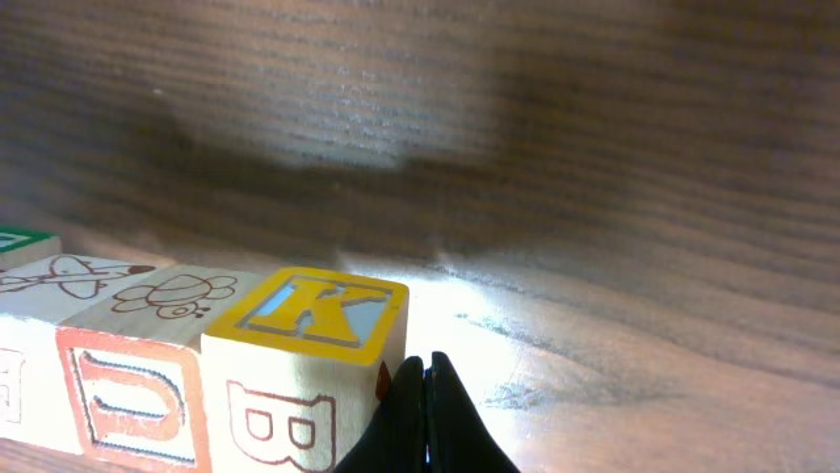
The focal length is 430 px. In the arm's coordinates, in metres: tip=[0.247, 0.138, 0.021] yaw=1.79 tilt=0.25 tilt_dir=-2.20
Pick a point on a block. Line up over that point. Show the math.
Block: at (305, 346)
Spot straight below the gripper: (435, 321)
Gap right in the image ≈ -0.015 m
Gap up in the image ≈ 0.021 m, after correcting for the viewing angle (in raw pixels, the point is below the landing spot)
Image right, in the arm's axes = (cos(yaw), sin(yaw)) = (cos(1.79), sin(1.79)) = (-0.217, 0.976)
Image up, in the arm's axes = (-sin(yaw), cos(yaw)) = (-0.976, -0.217)
Move = gap right · image right + gap up · image up = -0.015 · (-0.217, 0.976) + 0.021 · (-0.976, -0.217) = (-0.017, -0.019) m
Target = tip + move = (0.247, 0.138) + (-0.017, -0.019) = (0.230, 0.119) m
Distance to move = √((-0.017)² + (-0.019)²) = 0.025 m
Lined up before moving (within 0.02 m)? 0.025 ≥ 0.02, so no
